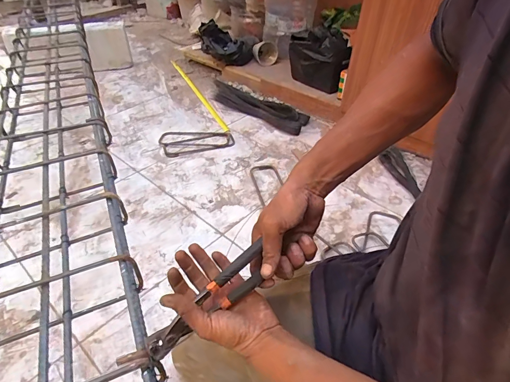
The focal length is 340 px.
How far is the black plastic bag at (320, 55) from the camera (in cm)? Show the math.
Edge pixels: (321, 25), (321, 91)
Real size ≈ 27.6 cm
Size in the image = 91 - 25 = 66 px
Depth = focal length * real size / size in the image = 340 * 27.6 / 66 = 142.2 cm
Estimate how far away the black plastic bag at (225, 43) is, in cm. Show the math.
Edge pixels: (198, 33), (253, 56)
Real size ≈ 29.4 cm
Size in the image = sqrt((253 - 198)^2 + (56 - 33)^2) = 60 px
Depth = focal length * real size / size in the image = 340 * 29.4 / 60 = 166.6 cm
